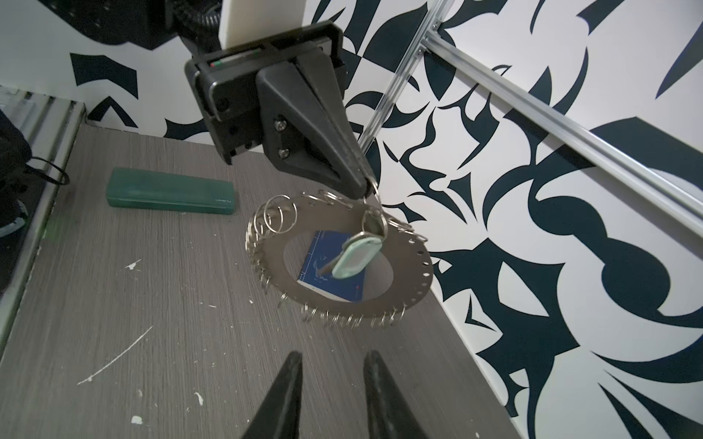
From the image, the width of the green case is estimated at 7.1 cm.
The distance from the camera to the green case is 42.4 cm.
